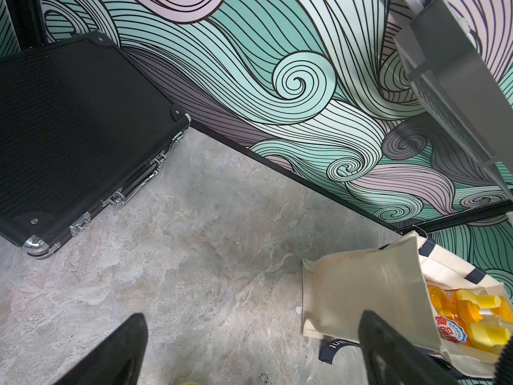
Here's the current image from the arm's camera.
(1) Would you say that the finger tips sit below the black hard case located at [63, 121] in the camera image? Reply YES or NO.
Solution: YES
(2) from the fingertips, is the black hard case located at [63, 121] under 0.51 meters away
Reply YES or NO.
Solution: YES
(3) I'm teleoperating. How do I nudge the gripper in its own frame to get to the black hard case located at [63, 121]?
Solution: left: 0.255 meters; up: 0.042 meters; forward: 0.240 meters
